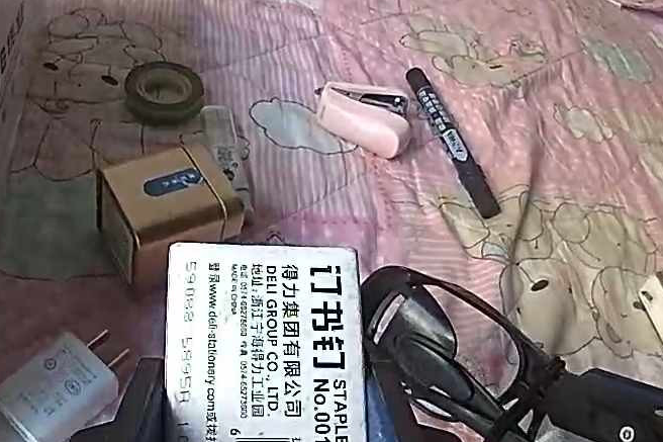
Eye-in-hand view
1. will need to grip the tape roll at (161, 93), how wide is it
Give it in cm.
4.7 cm
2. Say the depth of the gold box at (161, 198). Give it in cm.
25.8 cm
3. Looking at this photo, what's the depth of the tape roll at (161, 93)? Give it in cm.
37.1 cm
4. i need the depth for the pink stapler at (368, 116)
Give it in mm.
367 mm
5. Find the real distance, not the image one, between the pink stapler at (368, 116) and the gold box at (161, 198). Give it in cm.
16.0 cm
